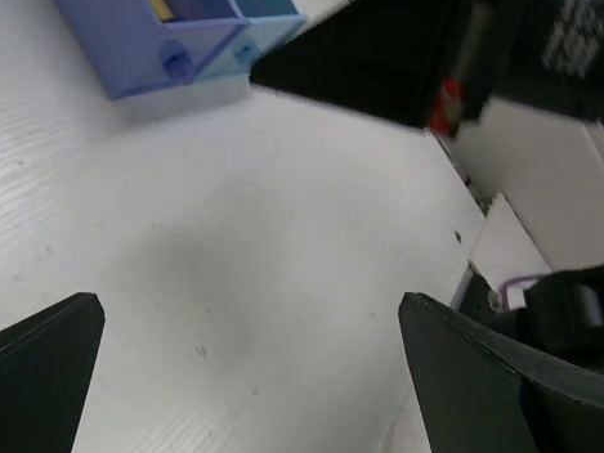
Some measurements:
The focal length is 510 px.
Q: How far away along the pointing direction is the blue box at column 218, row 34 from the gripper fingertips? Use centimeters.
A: Looks like 22.8 centimeters.
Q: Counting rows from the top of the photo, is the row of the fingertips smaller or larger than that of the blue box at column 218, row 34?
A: The row number is larger for the fingertips.
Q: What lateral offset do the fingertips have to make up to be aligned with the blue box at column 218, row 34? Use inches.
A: 1.0 inches to the left or so.
